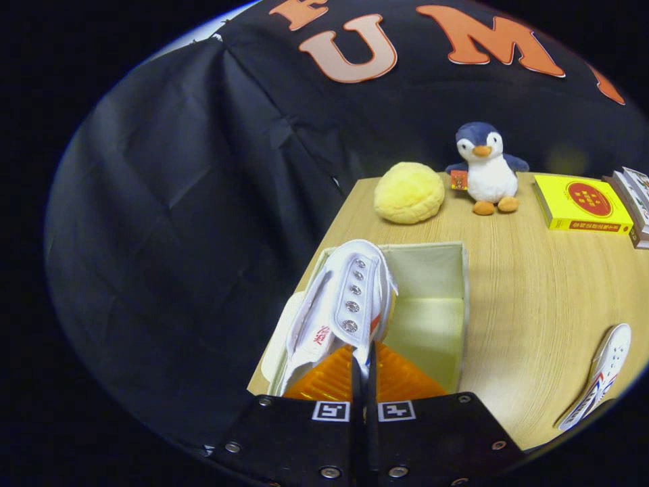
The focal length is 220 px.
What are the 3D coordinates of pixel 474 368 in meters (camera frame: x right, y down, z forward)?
(0.205, 0.208, 0.213)

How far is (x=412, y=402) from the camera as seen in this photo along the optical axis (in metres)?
0.058

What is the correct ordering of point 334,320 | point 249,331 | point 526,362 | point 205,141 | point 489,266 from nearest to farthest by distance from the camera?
point 334,320 < point 526,362 < point 489,266 < point 205,141 < point 249,331

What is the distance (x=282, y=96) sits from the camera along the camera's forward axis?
2.333ft

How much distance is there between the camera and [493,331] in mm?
236

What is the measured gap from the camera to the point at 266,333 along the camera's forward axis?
0.838 metres

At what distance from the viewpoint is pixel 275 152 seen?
82.6 centimetres

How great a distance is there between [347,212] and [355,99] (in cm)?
47.5

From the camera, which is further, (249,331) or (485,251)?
(249,331)

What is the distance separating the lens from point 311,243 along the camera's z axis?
3.506 ft

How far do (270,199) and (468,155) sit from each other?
2.496 feet

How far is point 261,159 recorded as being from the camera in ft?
2.687

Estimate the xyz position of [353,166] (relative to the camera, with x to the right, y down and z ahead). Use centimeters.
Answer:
(11.6, -39.5, 92.5)

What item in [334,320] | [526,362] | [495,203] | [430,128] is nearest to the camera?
[334,320]

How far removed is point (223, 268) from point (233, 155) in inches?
18.83

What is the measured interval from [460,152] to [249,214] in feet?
2.379

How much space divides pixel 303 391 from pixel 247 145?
911 mm

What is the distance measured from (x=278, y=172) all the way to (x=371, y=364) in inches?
35.39

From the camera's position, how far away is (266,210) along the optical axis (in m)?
0.910

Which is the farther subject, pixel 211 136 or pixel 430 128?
pixel 211 136

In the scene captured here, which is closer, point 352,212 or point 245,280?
point 352,212

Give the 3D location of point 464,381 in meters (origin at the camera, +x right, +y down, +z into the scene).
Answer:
(0.188, 0.226, 0.208)

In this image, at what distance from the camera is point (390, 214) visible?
0.453m
